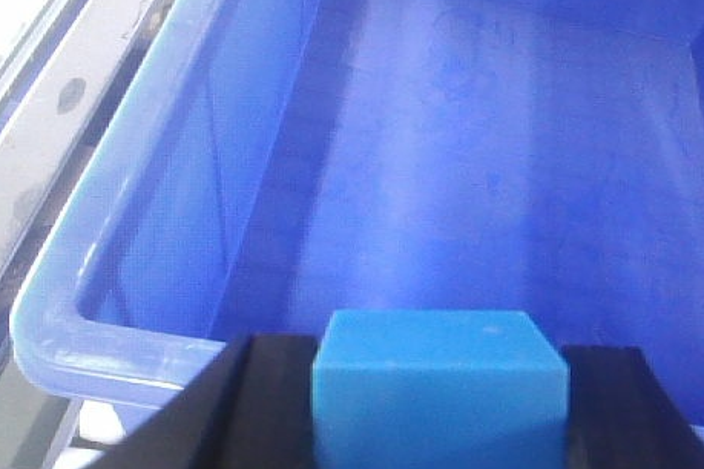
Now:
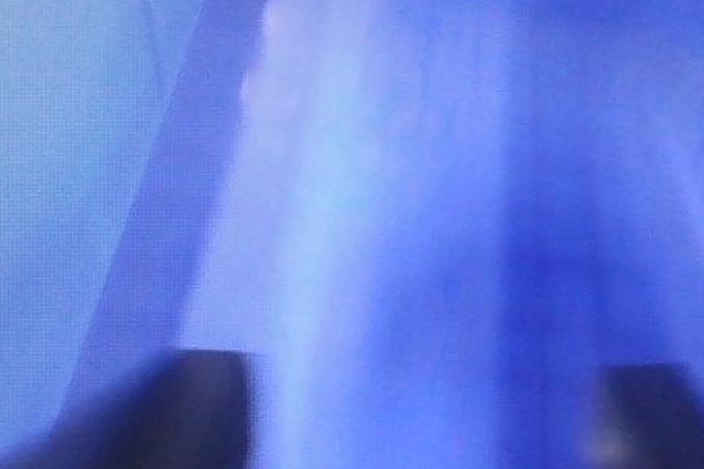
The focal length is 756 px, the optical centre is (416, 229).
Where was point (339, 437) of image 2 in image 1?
[423, 266]
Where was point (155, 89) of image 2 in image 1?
[297, 50]
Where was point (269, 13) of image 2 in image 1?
[365, 9]
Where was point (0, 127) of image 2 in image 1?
[253, 36]
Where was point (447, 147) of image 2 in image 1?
[491, 101]
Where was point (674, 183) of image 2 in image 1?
[654, 131]
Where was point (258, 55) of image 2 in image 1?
[359, 37]
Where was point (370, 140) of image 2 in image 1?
[437, 93]
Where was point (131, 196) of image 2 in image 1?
[282, 118]
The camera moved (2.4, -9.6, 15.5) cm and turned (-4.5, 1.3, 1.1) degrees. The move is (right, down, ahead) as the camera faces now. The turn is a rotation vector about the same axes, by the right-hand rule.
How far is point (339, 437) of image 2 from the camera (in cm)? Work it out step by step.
Same point in image 1: (423, 266)
Lens distortion: small
Without the rotation = (423, 266) rotated by (4.5, -1.3, -1.1) degrees = (406, 207)
Shift in y = 207 - 437 = -230 px
Pixels from centre = 207 - 229 = -22 px
Depth = (focal length × move down - pixels from centre × move ahead) / shift = (756 × (-9.6) - (-22) × 15.5) / (-230) = (-7257.6 - (-341)) / (-230) = -6916.6 / (-230) = 30.1 cm
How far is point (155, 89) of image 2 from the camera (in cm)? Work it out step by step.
Same point in image 1: (297, 50)
Lens distortion: small
Without the rotation = (297, 50) rotated by (4.5, -1.3, -1.1) degrees = (272, -12)
Shift in x = 272 - 155 = 117 px
Pixels from centre = 272 - 416 = -144 px
Depth = (focal length × move right - pixels from centre × move ahead) / shift = (756 × 2.4 - (-144) × 15.5) / 117 = (1814.4 - (-2232)) / 117 = 4046.4 / 117 = 34.6 cm
